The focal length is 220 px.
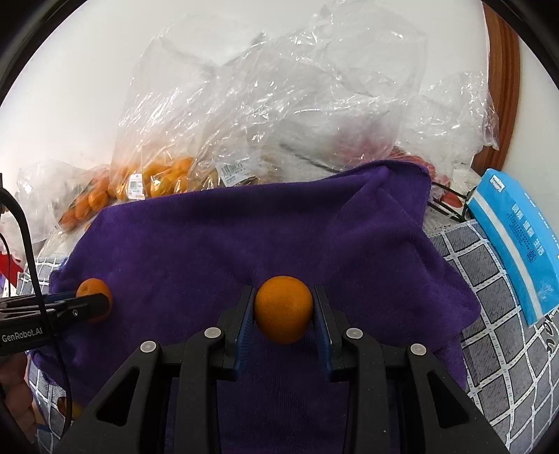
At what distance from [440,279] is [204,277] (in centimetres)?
17.4

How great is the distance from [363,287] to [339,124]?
0.464 ft

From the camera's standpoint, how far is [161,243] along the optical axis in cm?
19.4

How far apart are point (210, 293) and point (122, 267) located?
0.372 feet

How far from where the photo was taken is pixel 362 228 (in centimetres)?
14.7

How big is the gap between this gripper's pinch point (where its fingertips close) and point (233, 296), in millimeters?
43

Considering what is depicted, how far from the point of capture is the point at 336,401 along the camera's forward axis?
0.09 m

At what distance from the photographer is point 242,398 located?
0.329 feet

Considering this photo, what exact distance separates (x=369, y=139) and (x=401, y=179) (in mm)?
50

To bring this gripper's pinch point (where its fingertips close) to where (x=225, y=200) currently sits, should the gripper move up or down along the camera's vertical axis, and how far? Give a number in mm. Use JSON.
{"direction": "up", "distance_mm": 72}

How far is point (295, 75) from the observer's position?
0.517ft

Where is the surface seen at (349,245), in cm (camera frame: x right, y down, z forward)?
(4.5, 0.5, 14.3)

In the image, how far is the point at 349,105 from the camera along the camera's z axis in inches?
5.97

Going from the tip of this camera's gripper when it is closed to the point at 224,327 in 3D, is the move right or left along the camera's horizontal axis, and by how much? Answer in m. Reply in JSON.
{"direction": "left", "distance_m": 0.026}

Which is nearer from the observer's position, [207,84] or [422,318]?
[422,318]

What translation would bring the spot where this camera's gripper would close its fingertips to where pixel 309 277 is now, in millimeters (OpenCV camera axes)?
(17, -9, 20)

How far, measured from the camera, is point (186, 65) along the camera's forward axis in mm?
173

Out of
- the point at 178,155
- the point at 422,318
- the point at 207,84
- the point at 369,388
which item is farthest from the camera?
the point at 178,155

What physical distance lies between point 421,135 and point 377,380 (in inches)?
11.54

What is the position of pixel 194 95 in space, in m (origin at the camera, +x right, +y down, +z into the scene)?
(-0.114, -0.182, 0.214)

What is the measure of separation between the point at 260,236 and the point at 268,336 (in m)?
0.10

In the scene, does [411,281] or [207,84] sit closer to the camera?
[411,281]

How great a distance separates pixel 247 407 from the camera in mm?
96

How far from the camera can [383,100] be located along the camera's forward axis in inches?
5.38

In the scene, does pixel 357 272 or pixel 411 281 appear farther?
pixel 357 272

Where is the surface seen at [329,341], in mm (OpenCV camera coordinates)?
(18, 39, 74)

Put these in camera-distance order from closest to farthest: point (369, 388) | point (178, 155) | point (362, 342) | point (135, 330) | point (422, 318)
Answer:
point (369, 388)
point (362, 342)
point (422, 318)
point (135, 330)
point (178, 155)
